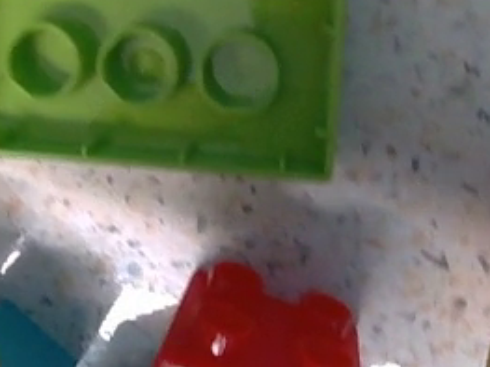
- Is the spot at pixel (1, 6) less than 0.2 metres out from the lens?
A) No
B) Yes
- B
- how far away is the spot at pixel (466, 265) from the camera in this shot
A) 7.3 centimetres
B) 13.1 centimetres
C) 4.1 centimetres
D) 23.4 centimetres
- B
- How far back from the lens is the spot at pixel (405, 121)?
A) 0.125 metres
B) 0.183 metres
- A
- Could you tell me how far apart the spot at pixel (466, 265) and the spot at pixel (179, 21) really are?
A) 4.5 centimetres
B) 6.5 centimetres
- B
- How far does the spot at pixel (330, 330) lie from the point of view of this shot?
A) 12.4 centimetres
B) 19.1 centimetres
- A
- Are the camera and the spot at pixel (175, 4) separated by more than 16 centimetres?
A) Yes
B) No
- B
